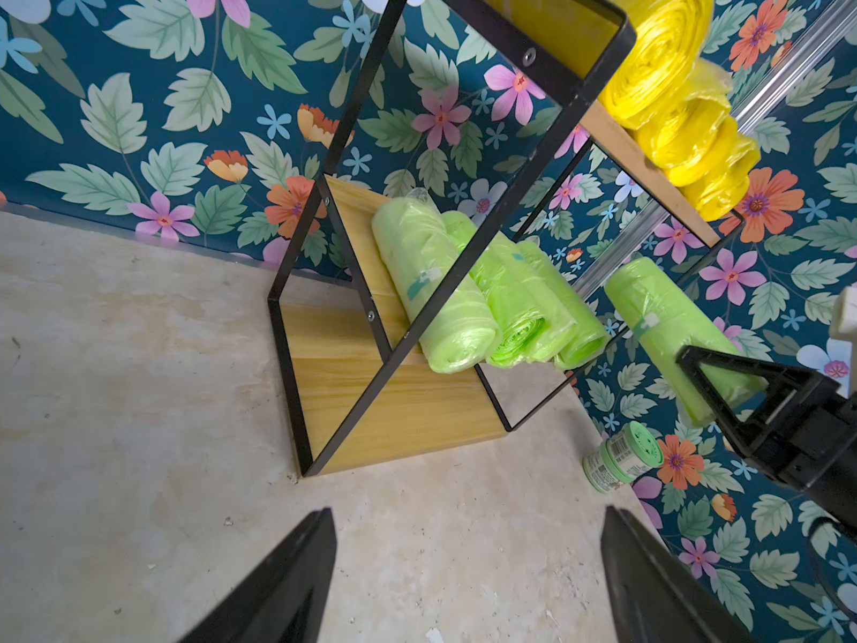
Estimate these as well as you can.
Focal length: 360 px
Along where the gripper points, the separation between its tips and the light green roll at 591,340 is 25.4 centimetres.
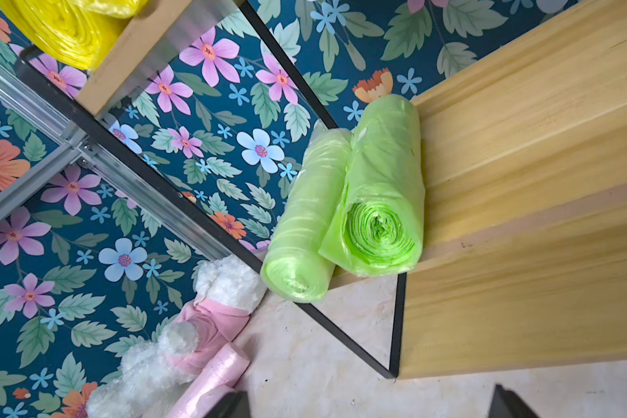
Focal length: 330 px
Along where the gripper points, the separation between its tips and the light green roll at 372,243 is 11.6 centimetres.
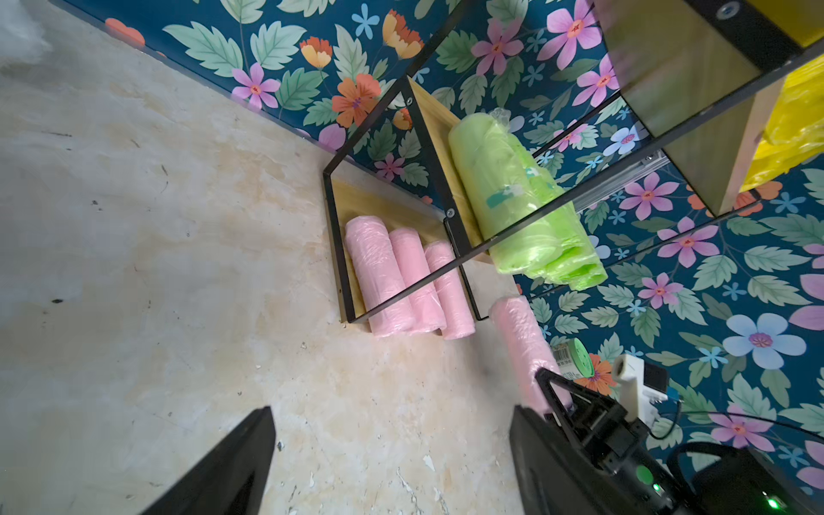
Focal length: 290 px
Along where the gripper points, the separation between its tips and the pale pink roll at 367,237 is 25.7 centimetres.
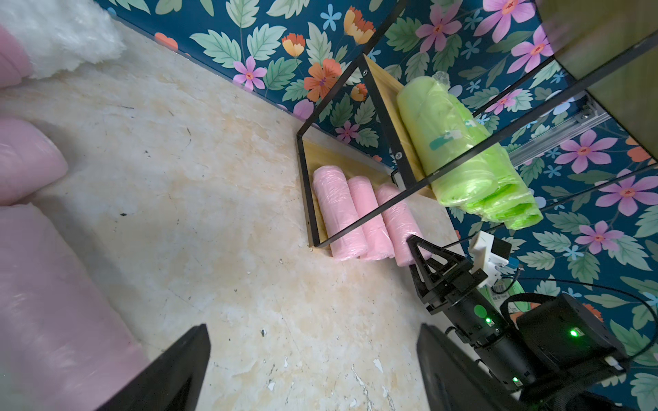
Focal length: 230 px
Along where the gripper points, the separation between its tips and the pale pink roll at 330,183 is 26.7 centimetres.
